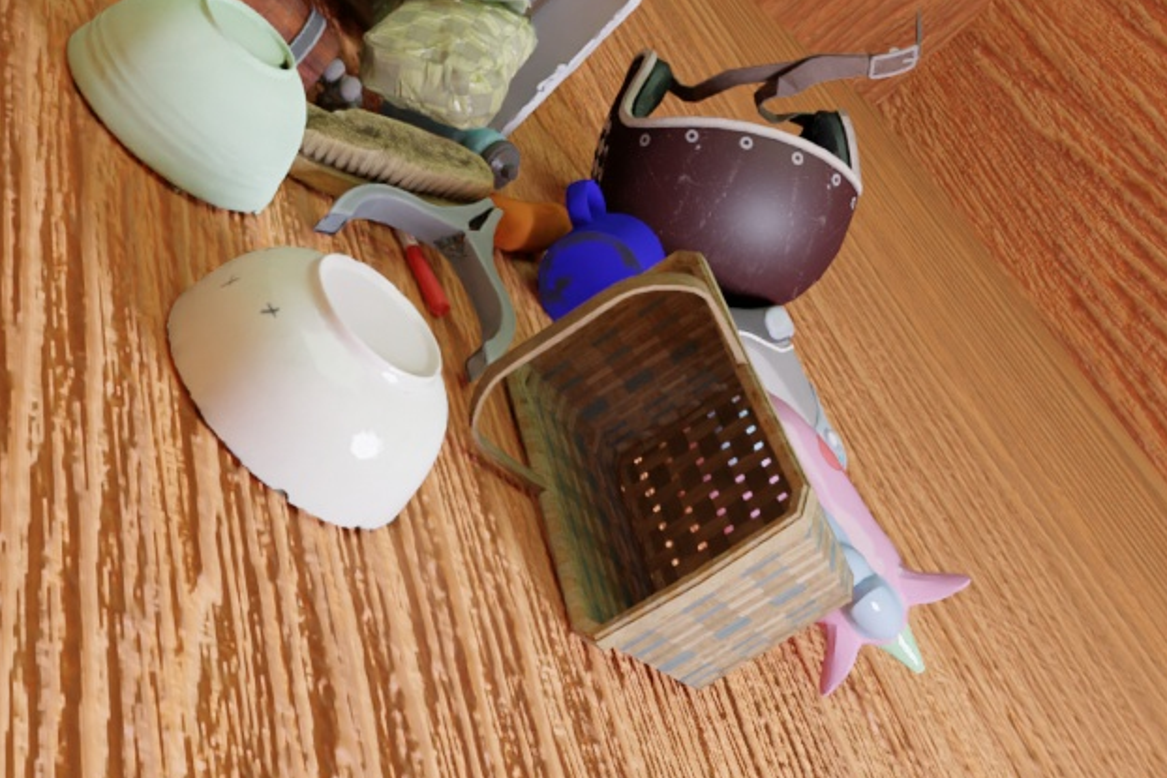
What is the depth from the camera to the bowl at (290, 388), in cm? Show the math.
Opposite edges: (306, 248), (308, 515)
True span across the view ≈ 13.2 cm
Span in pixels = √((308 - 306)² + (515 - 248)²) = 267 px
Focal length ≈ 1720 px
Depth = focal length × true span / span in pixels = 1720 × 13.2 / 267 = 85.0 cm
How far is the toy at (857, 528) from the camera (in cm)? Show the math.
Opposite edges: (775, 395), (828, 695)
True span across the view ≈ 20.2 cm
Span in pixels = √((828 - 775)² + (695 - 395)²) = 305 px
Depth = focal length × true span / span in pixels = 1720 × 20.2 / 305 = 113.9 cm
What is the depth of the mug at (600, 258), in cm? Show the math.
Opposite edges: (538, 300), (657, 235)
True span across the view ≈ 10.0 cm
Span in pixels = √((657 - 538)² + (300 - 235)²) = 136 px
Depth = focal length × true span / span in pixels = 1720 × 10.0 / 136 = 126.5 cm
